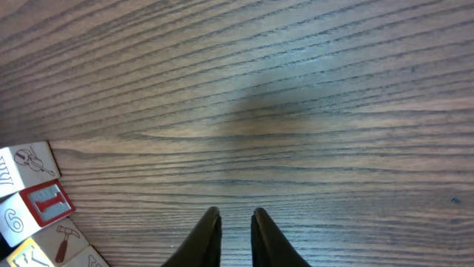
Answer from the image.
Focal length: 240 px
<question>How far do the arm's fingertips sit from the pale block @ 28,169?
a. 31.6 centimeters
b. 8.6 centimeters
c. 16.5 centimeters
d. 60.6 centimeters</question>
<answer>c. 16.5 centimeters</answer>
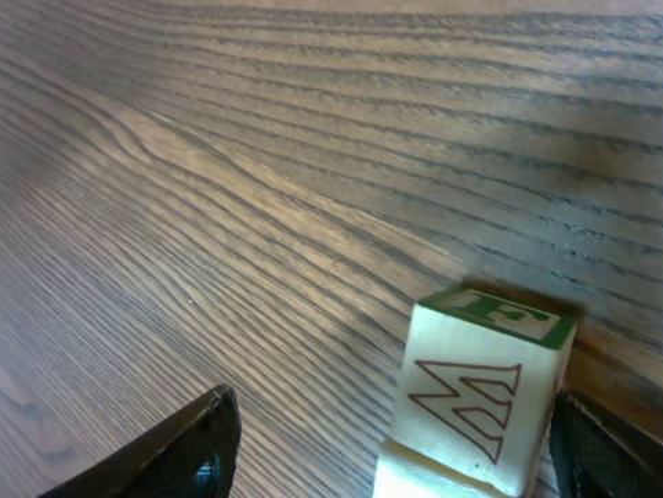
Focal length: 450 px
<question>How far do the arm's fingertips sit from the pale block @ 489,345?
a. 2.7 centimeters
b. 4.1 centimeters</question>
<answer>a. 2.7 centimeters</answer>
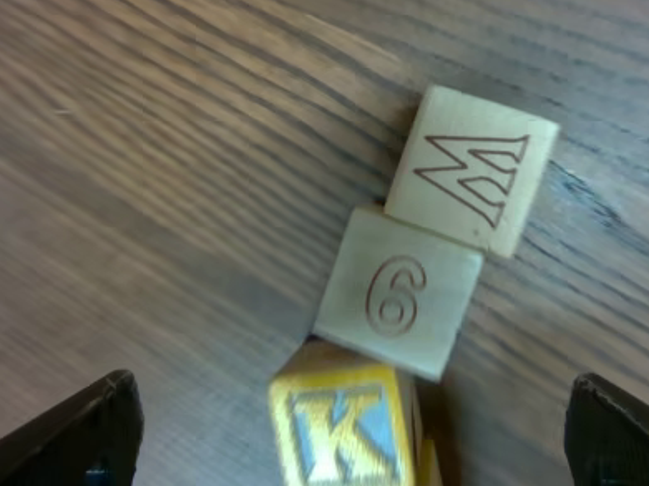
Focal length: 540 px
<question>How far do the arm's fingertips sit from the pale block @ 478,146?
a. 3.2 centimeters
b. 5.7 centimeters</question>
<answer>b. 5.7 centimeters</answer>
